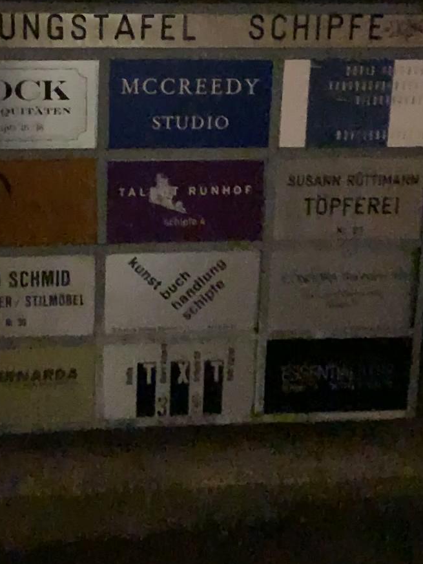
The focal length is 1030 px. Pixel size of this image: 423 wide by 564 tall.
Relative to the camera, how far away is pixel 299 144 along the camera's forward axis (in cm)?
210

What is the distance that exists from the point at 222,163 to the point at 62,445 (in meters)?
0.69

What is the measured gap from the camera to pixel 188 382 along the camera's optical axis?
2267 millimetres

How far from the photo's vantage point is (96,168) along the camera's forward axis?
2.04 metres

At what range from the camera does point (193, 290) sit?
2.18 m

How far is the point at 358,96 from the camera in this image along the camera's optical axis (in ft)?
6.85

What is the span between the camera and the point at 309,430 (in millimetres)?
2353

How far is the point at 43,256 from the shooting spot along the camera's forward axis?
6.84 feet

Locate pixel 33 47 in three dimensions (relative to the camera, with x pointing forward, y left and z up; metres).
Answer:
(1.93, 0.34, 0.45)

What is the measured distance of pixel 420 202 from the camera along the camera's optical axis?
222 centimetres

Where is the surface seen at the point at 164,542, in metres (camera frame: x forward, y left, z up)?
(2.21, 0.10, -0.53)

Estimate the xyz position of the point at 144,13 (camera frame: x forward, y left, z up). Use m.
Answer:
(1.97, 0.13, 0.53)

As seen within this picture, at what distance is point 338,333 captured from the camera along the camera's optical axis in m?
2.29
